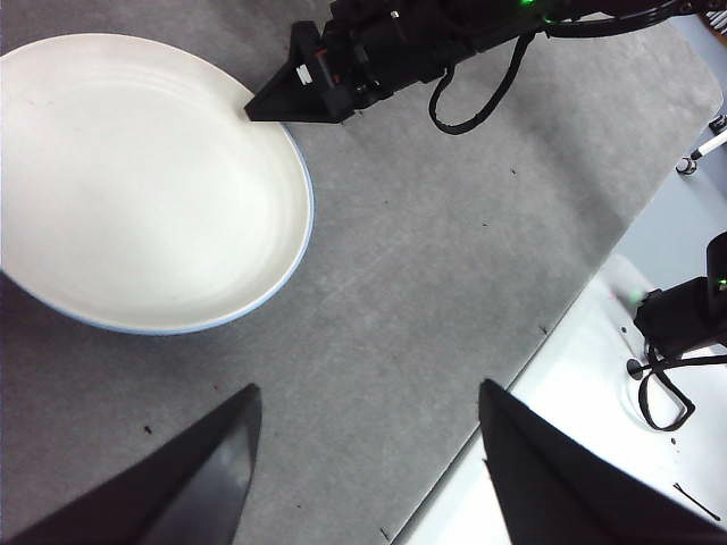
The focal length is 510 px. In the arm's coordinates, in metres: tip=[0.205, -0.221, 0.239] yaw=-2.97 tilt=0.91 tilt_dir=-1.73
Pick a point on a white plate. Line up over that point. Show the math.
White plate: at (157, 209)
Spot straight below the gripper: (232, 487)
Gap right in the picture ≈ -0.069 m
Gap up in the picture ≈ 0.153 m
Picture right, in the arm's axes = (cos(yaw), sin(yaw)) = (cos(-2.97), sin(-2.97)) = (-0.985, -0.171)
Picture up, in the arm's axes = (-sin(yaw), cos(yaw)) = (0.171, -0.985)
Move = gap right × picture right + gap up × picture up = -0.069 × (-0.985, -0.171) + 0.153 × (0.171, -0.985) = (0.094, -0.139) m
Goal = tip + move = (0.205, -0.221) + (0.094, -0.139) = (0.299, -0.360) m
Distance to move = √(0.094² + (-0.139)²) = 0.168 m
Lined up before moving (within 0.02 m)? 0.168 ≥ 0.02, so no
